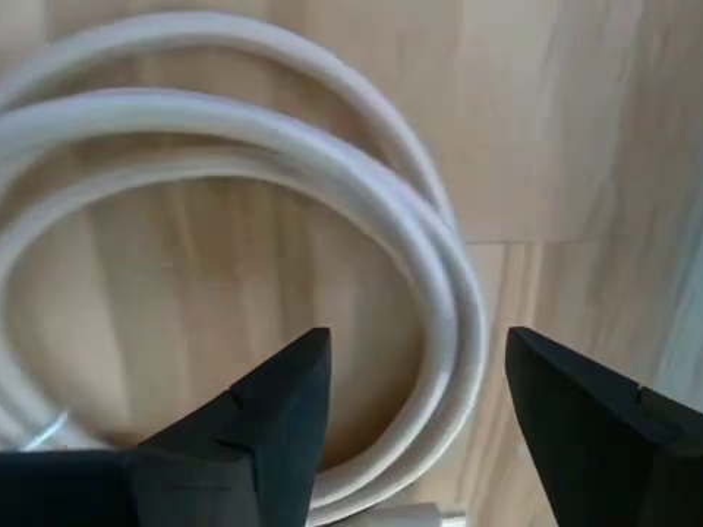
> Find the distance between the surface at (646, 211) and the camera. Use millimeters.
around 129mm
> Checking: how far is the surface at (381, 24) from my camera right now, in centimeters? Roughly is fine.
around 11cm
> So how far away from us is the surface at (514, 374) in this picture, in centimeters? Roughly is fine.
around 10cm
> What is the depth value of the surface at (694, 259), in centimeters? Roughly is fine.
around 14cm
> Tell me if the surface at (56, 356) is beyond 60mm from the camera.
yes
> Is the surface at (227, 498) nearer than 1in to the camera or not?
no
